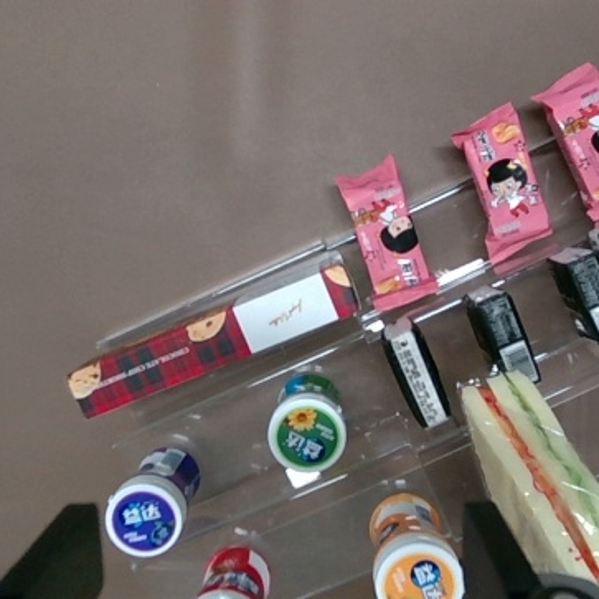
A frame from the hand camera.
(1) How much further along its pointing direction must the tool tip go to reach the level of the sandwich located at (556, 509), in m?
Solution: 0.22m
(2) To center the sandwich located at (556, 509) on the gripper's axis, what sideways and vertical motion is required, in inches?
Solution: 6in to the right, then 4in down
